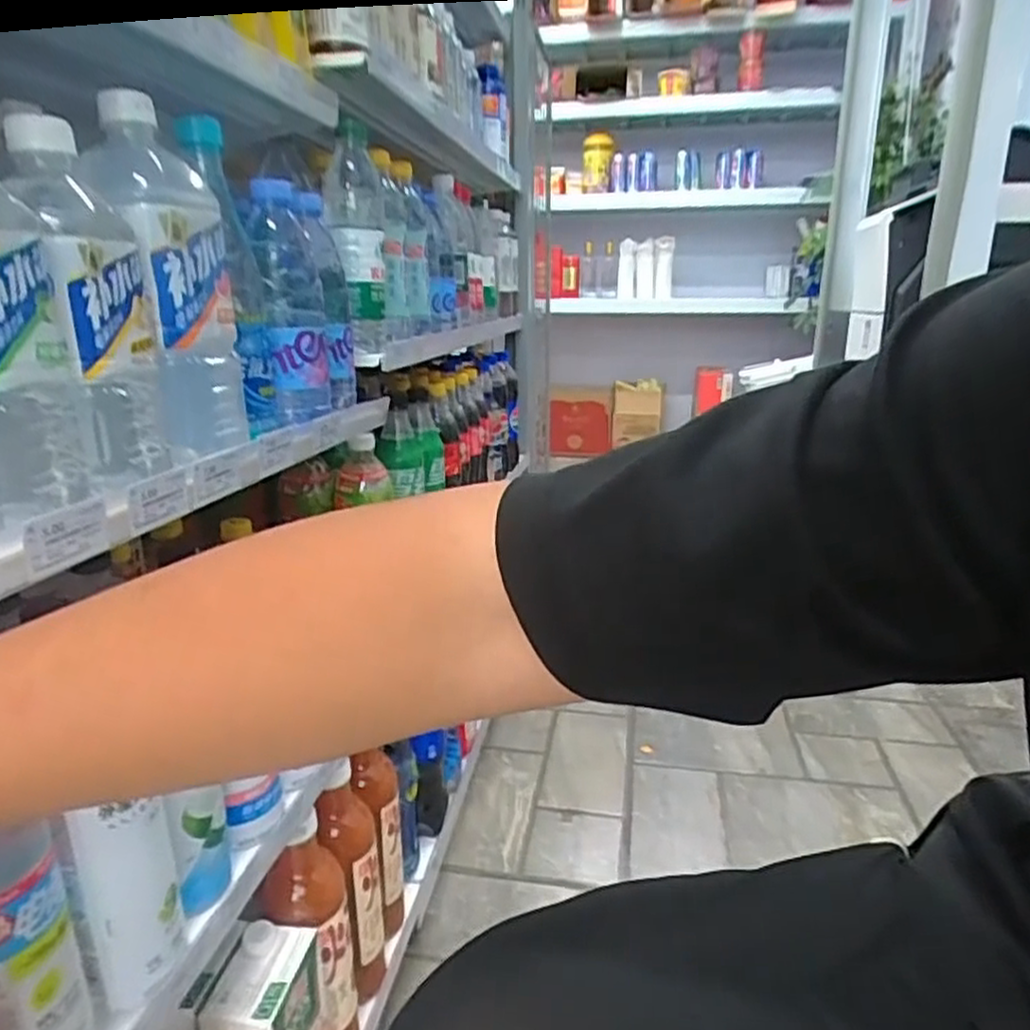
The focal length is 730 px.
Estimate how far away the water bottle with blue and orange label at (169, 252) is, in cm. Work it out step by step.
Edges: (117, 88), (235, 447)
Actual size: about 23.4 cm
Apparent size = sqrt((235 - 117)^2 + (447 - 88)^2) = 378 px
Depth = focal length * actual size / apparent size = 730 * 23.4 / 378 = 45.2 cm
